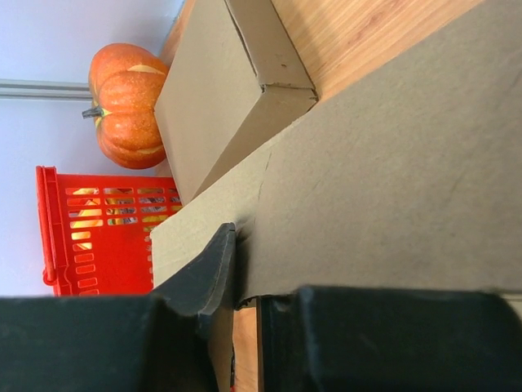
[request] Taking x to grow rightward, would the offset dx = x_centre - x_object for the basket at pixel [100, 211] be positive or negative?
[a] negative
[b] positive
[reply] [b] positive
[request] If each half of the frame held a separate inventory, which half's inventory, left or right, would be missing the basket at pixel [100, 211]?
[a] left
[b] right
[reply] [b] right
